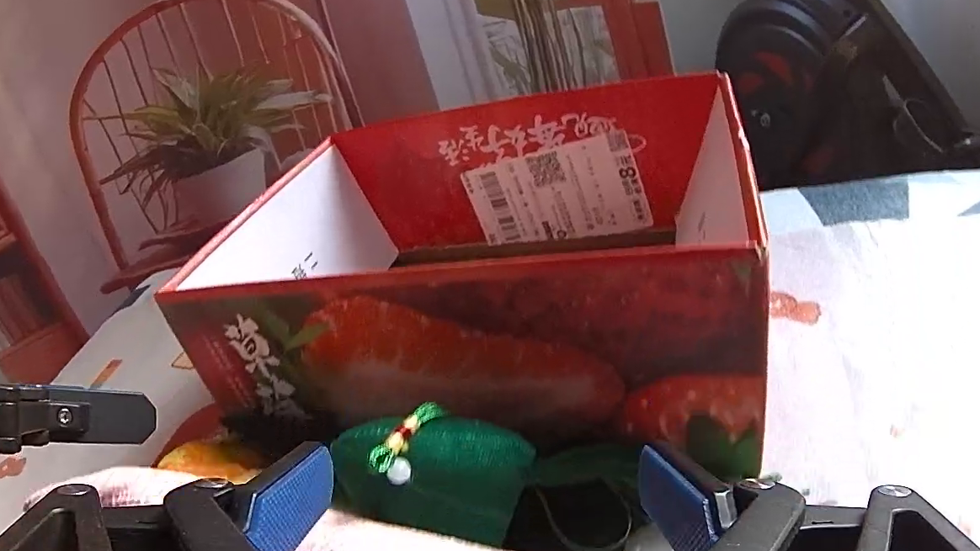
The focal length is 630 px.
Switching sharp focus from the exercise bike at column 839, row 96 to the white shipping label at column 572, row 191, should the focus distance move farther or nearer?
nearer
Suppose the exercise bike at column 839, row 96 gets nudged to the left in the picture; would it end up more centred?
yes
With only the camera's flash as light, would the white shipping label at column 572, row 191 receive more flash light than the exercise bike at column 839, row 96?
yes
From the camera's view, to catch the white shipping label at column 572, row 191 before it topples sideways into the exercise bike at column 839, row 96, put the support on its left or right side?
right
